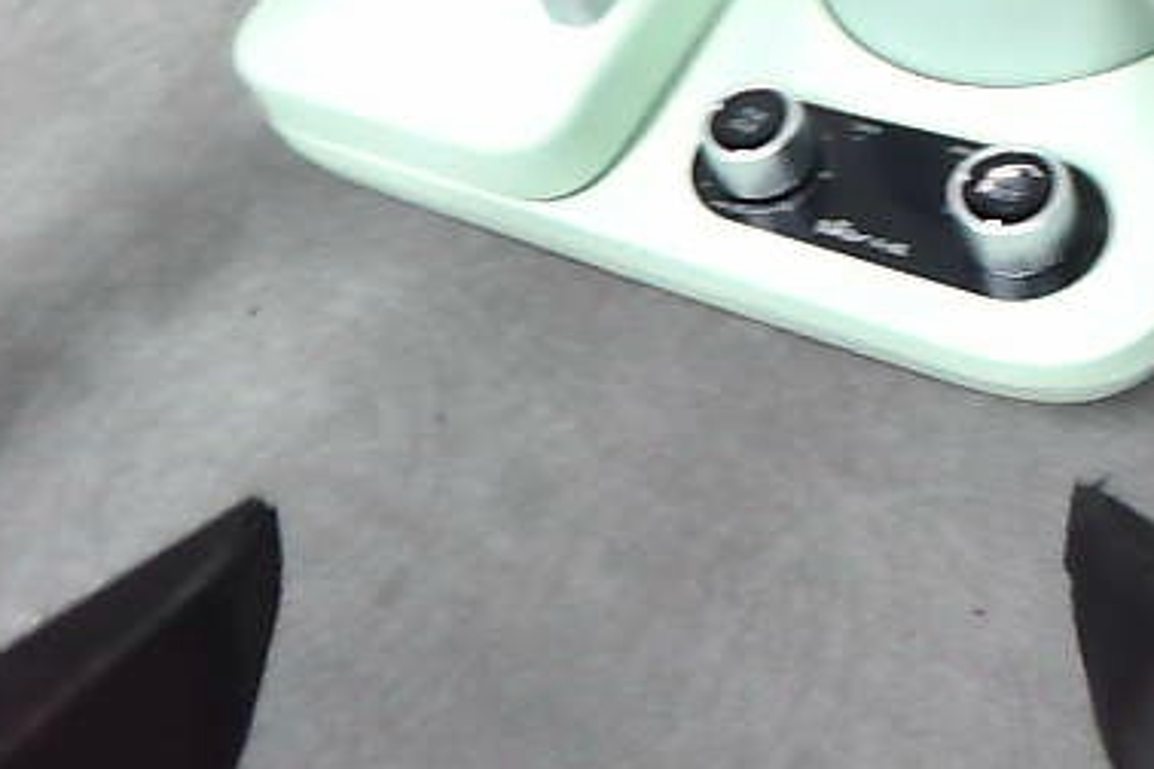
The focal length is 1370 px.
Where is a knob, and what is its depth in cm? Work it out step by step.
Position in the image: (758, 144)
Opposite edges: (703, 144), (816, 144)
Apparent span = 816 - 703 = 113 px
True span ≈ 3.5 cm
Distance from the camera = focal length × true span / apparent span = 1370 × 3.5 / 113 = 42.4 cm
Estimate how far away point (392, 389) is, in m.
0.501
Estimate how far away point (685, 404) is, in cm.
45.8
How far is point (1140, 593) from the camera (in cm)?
10.3
